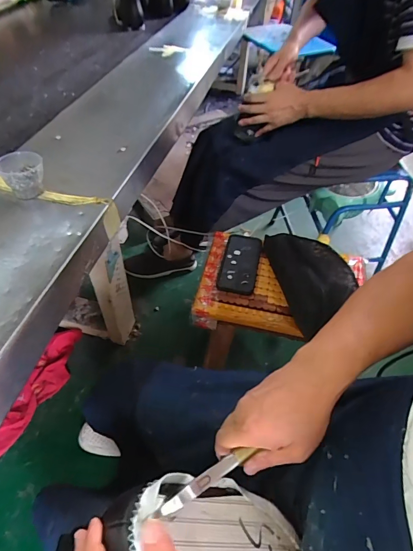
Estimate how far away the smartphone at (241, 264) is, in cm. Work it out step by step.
Edges: (244, 235), (233, 293)
Real size across the view ≈ 13.2 cm
Apparent size = √((244 − 233)² + (293 − 235)²) = 59 px
Focal length ≈ 350 px
Distance from the camera = focal length × real size / apparent size = 350 × 13.2 / 59 = 78.3 cm
